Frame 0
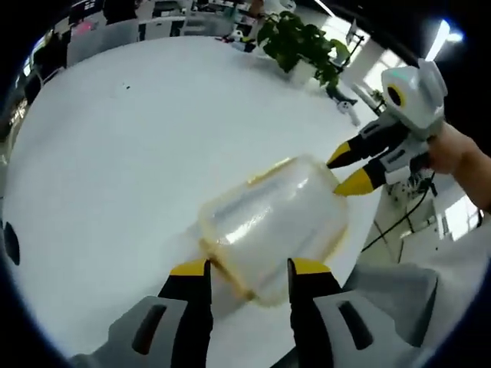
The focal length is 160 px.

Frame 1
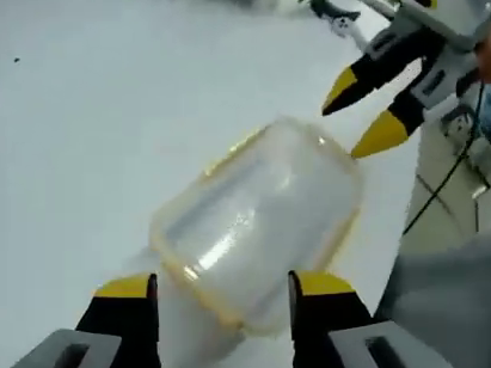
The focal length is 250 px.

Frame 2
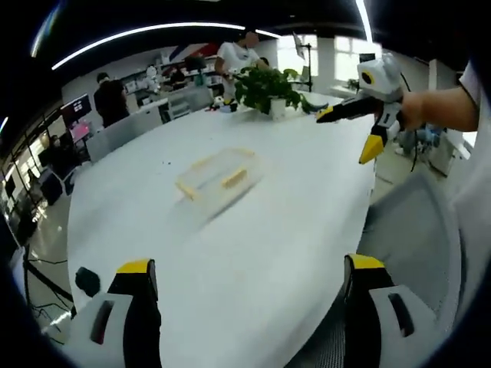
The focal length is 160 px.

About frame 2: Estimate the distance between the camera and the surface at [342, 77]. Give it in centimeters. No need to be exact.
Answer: about 374 centimeters
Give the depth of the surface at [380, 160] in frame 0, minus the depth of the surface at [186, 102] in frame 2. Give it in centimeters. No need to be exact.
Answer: -230 centimeters
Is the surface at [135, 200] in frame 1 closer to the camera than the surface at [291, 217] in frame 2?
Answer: yes
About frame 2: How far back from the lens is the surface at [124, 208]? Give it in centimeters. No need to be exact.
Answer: about 36 centimeters
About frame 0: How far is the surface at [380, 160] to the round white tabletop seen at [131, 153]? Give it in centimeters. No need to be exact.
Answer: about 33 centimeters
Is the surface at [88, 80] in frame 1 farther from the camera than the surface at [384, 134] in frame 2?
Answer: yes
